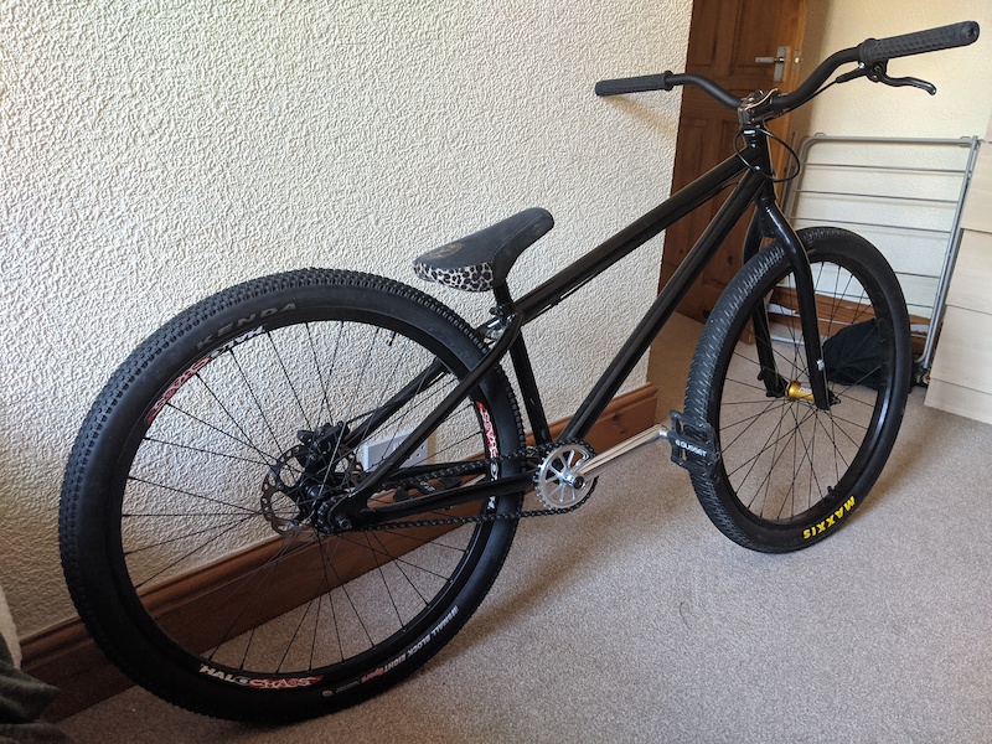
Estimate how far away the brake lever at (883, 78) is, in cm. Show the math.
Endpoints: (835, 78), (936, 90)
Actual span ≈ 15.3 cm
Apparent span = sqrt((936 - 835)^2 + (90 - 78)^2) = 102 px
Focal length ≈ 770 px
Depth = focal length * actual span / apparent span = 770 * 15.3 / 102 = 115.5 cm
